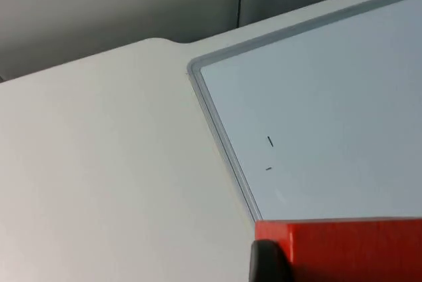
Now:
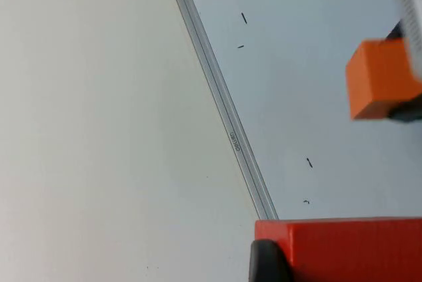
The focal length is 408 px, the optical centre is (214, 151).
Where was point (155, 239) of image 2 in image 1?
out of view
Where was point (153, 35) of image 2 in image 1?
[188, 156]
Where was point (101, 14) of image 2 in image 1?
[142, 140]
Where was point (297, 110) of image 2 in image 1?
hidden
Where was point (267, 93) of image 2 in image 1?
[295, 206]
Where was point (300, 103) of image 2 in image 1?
[327, 214]
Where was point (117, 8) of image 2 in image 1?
[156, 132]
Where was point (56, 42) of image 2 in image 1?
[105, 170]
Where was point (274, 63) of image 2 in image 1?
[300, 175]
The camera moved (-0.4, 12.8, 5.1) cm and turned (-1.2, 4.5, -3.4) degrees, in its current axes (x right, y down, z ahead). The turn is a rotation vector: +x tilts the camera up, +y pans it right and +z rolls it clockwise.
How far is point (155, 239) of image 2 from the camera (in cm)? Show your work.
Match in image 1: out of view, so can't triangulate
Depth by eye ≈ 40.4 cm
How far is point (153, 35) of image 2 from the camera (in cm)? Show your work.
Match in image 1: (188, 156)
Lens distortion: small
Without the rotation = (188, 156) rotated by (1.2, -4.5, 3.4) degrees = (156, 145)
Shift in y = 145 − 35 = 110 px
Pixels from centre = 145 − 151 = -6 px
Depth = (focal length × move down − pixels from centre × move ahead) / shift = (408 × 12.8 − (-6) × 5.1) / 110 = (5222.4 − (-30.6)) / 110 = 5253 / 110 = 47.8 cm
